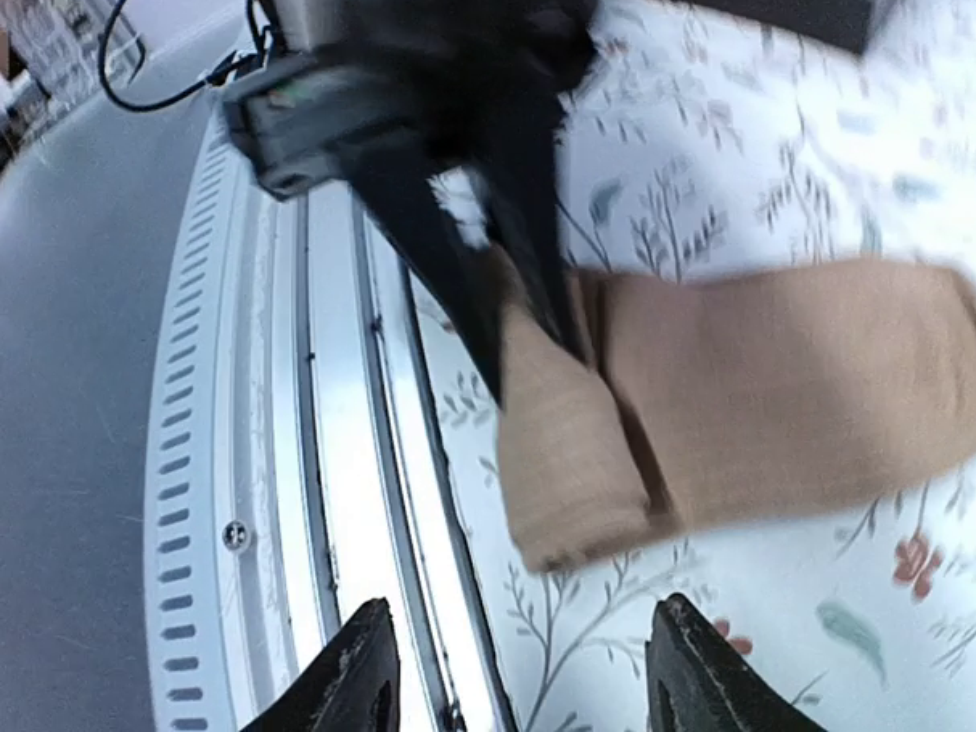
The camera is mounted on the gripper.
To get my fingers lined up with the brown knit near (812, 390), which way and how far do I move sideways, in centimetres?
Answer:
8.9 cm right.
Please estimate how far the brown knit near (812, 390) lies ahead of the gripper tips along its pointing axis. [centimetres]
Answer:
6.6 cm.
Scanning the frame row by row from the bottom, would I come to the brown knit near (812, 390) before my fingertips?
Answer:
No.
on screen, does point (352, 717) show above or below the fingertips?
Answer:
Below.
